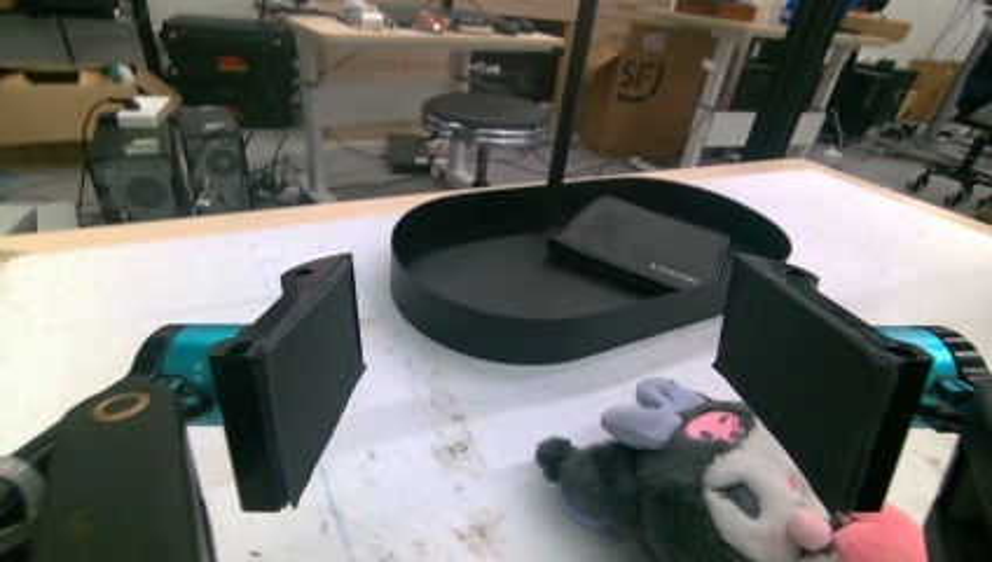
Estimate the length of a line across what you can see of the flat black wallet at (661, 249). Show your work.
Physical span ≈ 10.6 cm
Edges: (575, 219), (718, 270)
Span in the image = sqrt((718 - 575)^2 + (270 - 219)^2) = 152 px
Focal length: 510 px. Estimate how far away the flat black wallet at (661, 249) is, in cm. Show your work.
Distance = focal length * physical span / span in the image = 510 * 10.6 / 152 = 35.6 cm
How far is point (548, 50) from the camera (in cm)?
160.9
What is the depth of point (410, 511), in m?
0.190
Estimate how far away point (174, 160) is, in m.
1.274
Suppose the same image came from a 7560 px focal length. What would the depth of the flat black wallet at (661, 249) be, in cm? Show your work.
Distance = focal length * physical span / span in the image = 7560 * 10.6 / 152 = 527.2 cm
